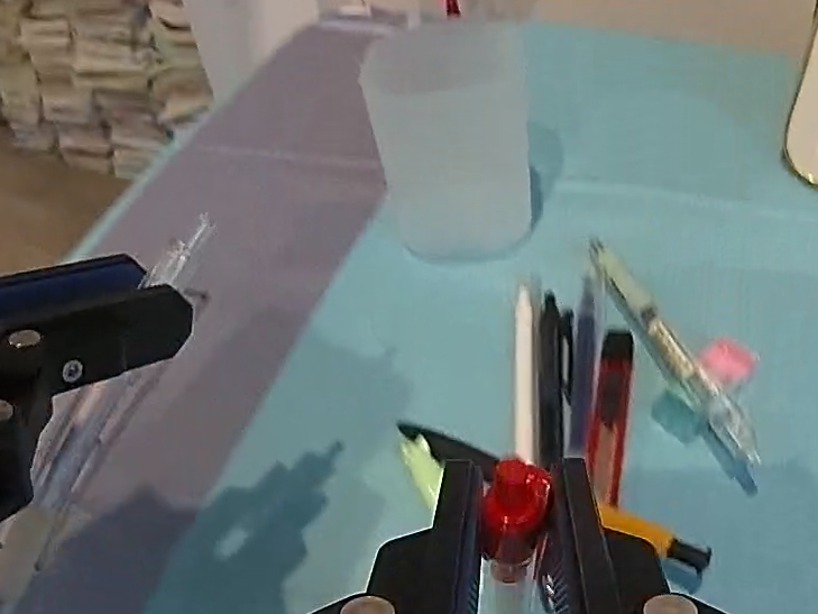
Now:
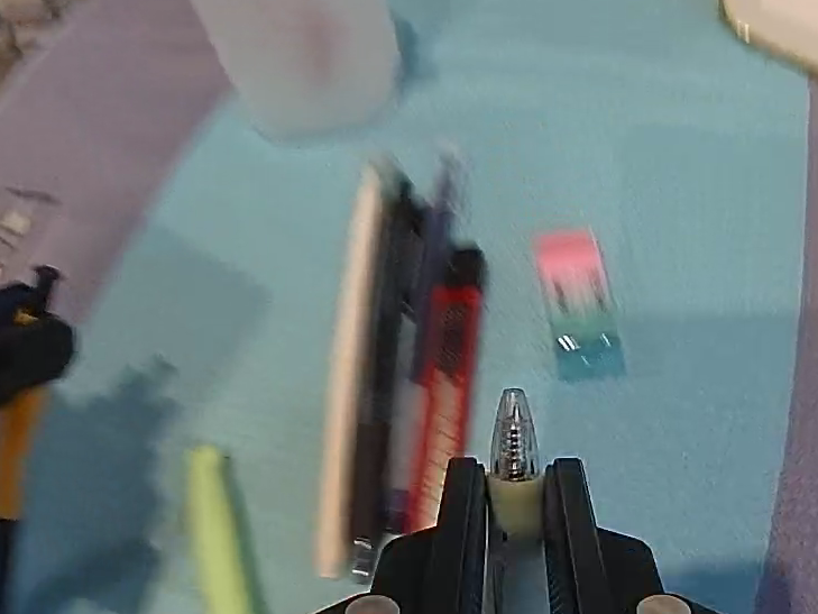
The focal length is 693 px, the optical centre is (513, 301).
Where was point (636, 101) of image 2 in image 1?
[726, 233]
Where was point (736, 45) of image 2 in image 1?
[799, 184]
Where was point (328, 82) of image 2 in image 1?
[485, 212]
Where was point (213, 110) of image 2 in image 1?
[362, 229]
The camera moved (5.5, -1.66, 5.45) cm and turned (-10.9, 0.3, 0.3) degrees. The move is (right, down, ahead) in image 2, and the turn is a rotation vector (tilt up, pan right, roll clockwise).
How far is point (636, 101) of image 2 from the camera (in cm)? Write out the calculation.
In image 1: (726, 233)
Lens distortion: too large to triangulate
Depth by eye ~ 26.5 cm
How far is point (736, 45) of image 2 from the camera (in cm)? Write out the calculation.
In image 1: (799, 184)
Lens distortion: too large to triangulate
Depth by eye ~ 28.1 cm
